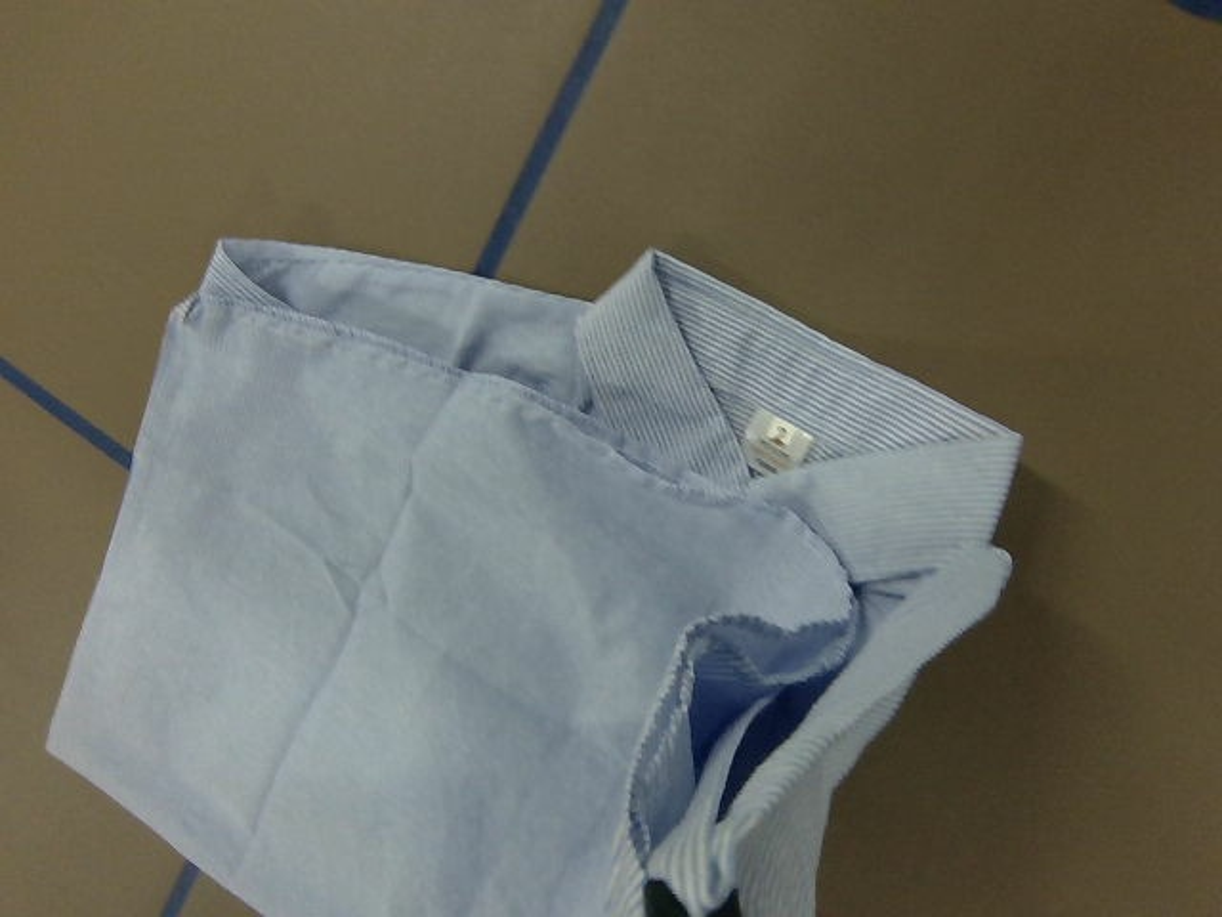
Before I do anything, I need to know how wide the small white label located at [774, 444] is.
approximately 2.5 cm

